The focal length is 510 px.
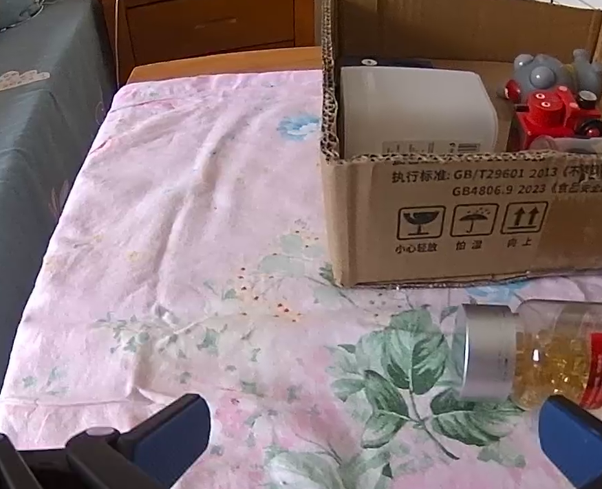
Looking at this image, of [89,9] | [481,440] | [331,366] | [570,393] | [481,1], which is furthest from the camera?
[89,9]

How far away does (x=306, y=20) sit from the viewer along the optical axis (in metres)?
1.119

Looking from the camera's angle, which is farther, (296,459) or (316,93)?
(316,93)

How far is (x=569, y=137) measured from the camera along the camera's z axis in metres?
0.252

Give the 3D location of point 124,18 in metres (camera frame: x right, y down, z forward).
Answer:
(-0.397, -0.490, 0.997)

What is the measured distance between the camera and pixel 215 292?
10.02 inches

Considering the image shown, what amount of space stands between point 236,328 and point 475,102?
173 mm

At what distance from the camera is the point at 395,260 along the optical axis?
0.234 m

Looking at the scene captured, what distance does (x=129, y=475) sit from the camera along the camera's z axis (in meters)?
0.079

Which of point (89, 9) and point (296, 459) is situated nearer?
point (296, 459)

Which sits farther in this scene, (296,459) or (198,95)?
(198,95)

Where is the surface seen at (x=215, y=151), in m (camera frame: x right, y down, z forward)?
(-0.059, -0.063, 0.344)

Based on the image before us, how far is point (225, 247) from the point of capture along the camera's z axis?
0.913 feet

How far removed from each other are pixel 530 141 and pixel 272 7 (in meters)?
0.967

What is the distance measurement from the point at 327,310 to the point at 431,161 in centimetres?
8.9

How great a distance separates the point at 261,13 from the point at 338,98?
0.938 meters

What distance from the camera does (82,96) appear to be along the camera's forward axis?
0.830 m

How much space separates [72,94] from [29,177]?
0.276 metres

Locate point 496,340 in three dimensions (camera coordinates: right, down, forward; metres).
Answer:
(0.072, 0.035, 0.177)

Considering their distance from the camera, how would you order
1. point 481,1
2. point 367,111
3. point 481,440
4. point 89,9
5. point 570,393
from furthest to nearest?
point 89,9 > point 481,1 > point 367,111 > point 481,440 > point 570,393

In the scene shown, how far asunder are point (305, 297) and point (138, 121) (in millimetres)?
224

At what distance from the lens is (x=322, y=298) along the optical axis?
24.7 centimetres

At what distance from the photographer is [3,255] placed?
0.463 meters
